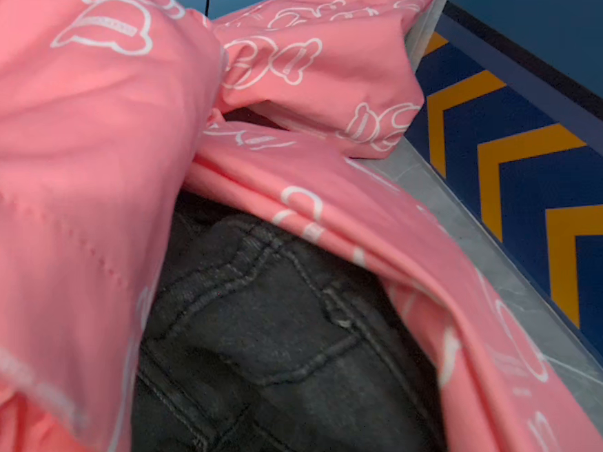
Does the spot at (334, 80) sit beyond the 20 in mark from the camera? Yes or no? No.
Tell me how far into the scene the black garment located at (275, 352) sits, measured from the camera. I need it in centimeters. ~12.2 cm.
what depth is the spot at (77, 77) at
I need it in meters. ~0.120 m.
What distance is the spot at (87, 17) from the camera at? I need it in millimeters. ~137 mm.
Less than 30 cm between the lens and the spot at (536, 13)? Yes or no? No.
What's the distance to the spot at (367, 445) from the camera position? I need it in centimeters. ~12.5 cm.
